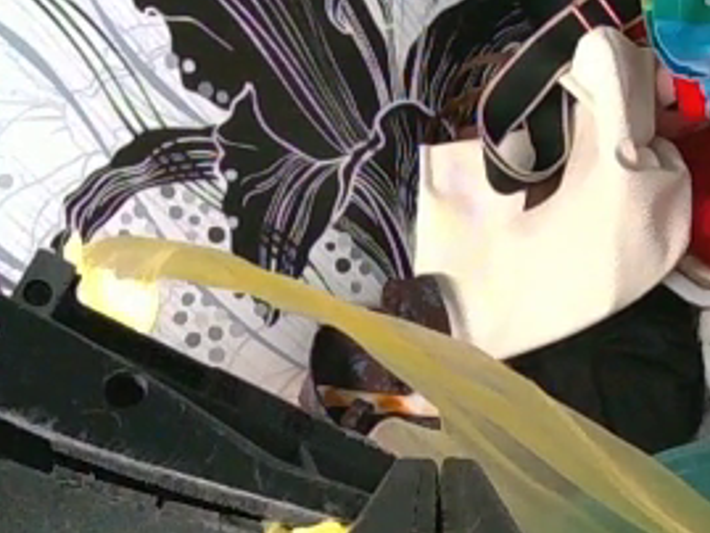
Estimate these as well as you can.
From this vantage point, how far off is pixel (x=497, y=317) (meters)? 0.869 meters.
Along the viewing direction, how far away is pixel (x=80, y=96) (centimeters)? 80.5 centimeters.
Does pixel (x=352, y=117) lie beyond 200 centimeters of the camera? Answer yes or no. No.
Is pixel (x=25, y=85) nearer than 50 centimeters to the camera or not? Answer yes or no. No.
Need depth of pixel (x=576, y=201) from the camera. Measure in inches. 31.7 inches.
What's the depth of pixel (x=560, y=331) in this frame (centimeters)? 80.6 centimeters.
